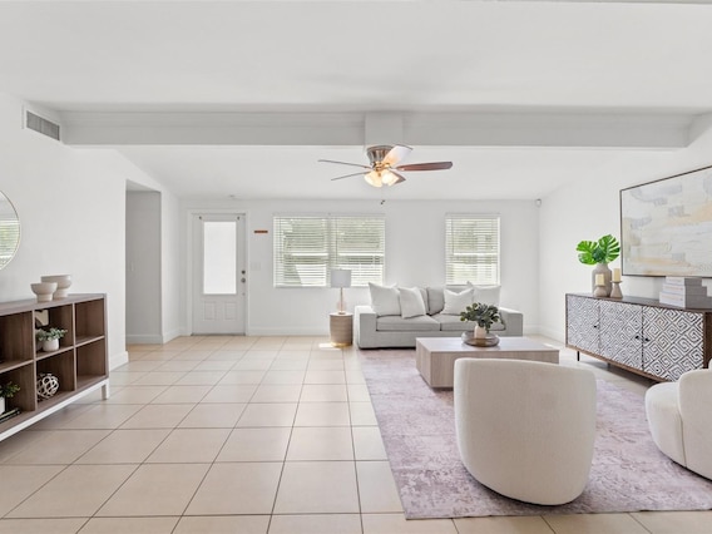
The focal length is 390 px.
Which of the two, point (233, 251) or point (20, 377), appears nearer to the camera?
point (20, 377)

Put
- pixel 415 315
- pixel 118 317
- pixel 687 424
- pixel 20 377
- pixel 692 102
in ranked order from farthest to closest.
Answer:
pixel 415 315 > pixel 118 317 > pixel 692 102 > pixel 20 377 > pixel 687 424

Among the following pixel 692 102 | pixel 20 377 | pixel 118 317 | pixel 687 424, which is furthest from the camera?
pixel 118 317

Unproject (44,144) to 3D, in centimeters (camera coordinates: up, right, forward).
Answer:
(115, -294, 357)

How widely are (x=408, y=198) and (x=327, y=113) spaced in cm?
322

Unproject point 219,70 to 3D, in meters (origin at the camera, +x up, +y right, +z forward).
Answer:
(1.50, -1.05, 2.96)

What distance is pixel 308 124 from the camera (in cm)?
399

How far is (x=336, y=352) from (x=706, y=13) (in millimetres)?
4823

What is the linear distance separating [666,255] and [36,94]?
637 cm

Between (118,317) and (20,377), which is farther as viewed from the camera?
(118,317)

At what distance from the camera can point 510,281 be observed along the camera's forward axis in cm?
704

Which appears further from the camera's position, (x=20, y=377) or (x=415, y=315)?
(x=415, y=315)

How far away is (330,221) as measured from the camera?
6905 millimetres

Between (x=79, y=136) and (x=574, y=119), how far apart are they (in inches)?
198

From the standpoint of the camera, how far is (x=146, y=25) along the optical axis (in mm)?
2357

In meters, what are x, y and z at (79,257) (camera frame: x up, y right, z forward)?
(0.10, -2.97, 4.09)

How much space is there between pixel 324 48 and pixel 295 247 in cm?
445

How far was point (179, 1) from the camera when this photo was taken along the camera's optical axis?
2171 millimetres

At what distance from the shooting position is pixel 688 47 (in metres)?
2.76

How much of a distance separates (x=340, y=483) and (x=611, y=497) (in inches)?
58.0

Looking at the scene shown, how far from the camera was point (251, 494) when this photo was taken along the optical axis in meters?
2.15

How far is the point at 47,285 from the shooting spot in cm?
306

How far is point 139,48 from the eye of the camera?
259 centimetres
